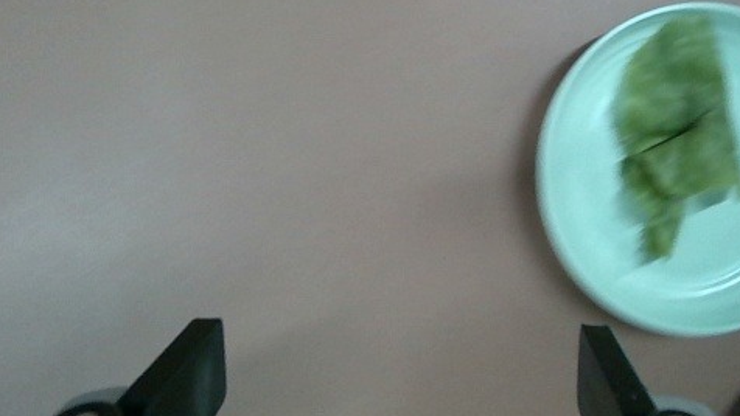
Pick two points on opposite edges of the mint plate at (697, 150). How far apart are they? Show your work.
Real size ≈ 19.8 cm
Endpoints: (697, 3), (697, 336)
Size in the image = 336 - 3 = 333 px
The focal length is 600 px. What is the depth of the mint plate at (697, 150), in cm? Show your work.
Distance from the camera = focal length * real size / size in the image = 600 * 19.8 / 333 = 35.7 cm
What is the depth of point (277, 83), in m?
0.358
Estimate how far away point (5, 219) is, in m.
0.342
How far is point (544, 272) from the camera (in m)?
0.371
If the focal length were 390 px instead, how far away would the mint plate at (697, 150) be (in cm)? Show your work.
Distance from the camera = focal length * real size / size in the image = 390 * 19.8 / 333 = 23.2 cm
